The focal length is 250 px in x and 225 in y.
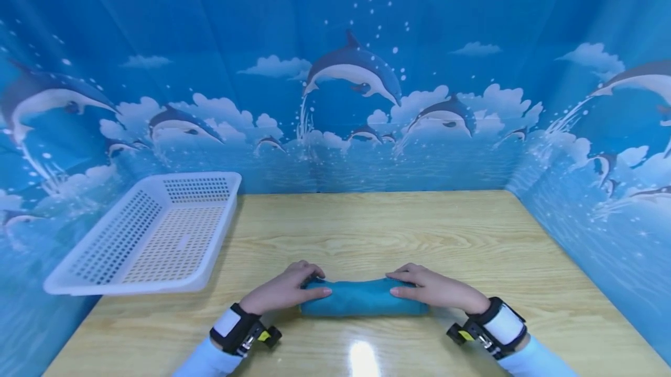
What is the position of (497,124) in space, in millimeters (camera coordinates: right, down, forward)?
(361, -160, 558)

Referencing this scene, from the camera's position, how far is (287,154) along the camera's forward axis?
2.021 ft

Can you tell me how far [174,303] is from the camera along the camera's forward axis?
0.486 meters

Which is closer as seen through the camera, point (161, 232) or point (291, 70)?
point (291, 70)

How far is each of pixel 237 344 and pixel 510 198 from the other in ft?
2.570

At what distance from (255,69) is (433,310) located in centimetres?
59.2

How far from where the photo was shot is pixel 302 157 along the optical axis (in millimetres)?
635

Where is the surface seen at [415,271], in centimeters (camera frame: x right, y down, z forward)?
(14.1, 16.5, 44.7)

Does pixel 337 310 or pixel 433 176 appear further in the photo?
pixel 433 176

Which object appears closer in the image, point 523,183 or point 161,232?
point 161,232

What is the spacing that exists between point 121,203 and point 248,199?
285 mm

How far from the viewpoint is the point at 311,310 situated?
44.3cm

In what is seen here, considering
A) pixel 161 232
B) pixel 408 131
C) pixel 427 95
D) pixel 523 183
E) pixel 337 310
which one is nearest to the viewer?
pixel 337 310

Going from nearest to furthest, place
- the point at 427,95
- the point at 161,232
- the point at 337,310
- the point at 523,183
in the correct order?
1. the point at 337,310
2. the point at 427,95
3. the point at 161,232
4. the point at 523,183

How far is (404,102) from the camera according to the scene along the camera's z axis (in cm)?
51.1

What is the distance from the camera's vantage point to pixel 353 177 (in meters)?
0.689

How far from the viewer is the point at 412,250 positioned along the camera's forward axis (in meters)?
0.582

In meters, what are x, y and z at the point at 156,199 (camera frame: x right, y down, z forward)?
(-0.482, 0.031, 0.667)

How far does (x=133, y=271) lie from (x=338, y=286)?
17.70 inches

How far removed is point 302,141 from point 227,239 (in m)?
0.327

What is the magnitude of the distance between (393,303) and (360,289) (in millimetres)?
62

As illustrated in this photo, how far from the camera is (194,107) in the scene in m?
0.523

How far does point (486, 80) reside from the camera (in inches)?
18.87
